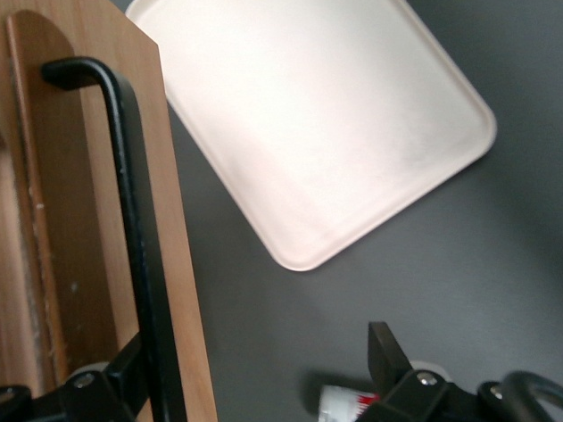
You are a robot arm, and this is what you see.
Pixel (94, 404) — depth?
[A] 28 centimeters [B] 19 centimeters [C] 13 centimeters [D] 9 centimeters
[D] 9 centimeters
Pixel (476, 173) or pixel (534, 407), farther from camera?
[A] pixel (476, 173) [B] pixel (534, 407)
[A] pixel (476, 173)
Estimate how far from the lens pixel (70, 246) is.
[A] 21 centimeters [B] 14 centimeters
[B] 14 centimeters
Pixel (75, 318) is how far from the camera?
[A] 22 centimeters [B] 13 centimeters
[B] 13 centimeters
